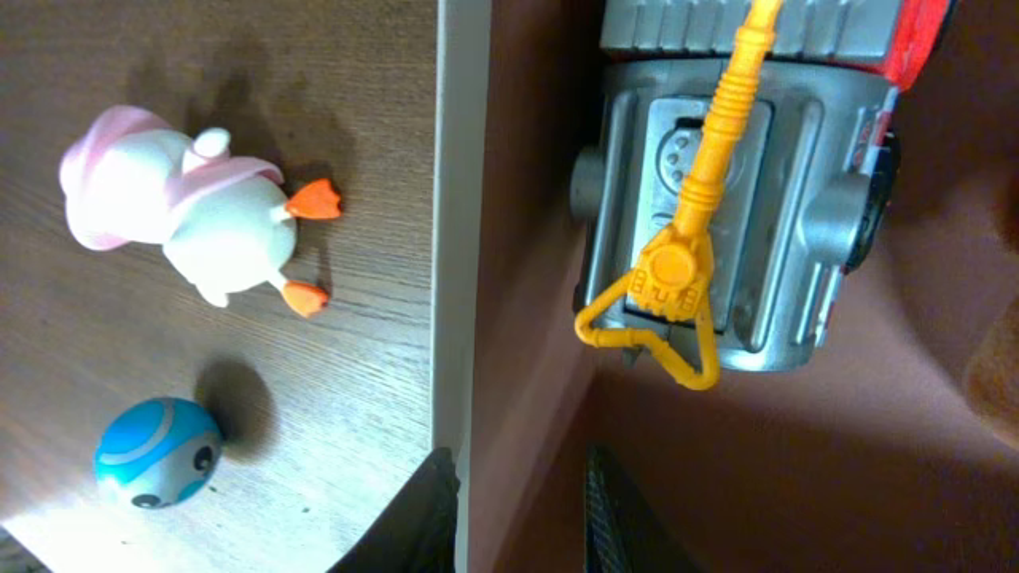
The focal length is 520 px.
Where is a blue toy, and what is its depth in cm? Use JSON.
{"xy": [161, 446], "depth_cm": 26.5}
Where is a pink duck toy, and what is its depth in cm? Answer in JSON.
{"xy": [156, 185], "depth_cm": 22.0}
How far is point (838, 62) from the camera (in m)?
0.076
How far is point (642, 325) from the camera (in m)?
0.096
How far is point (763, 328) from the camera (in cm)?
8.8
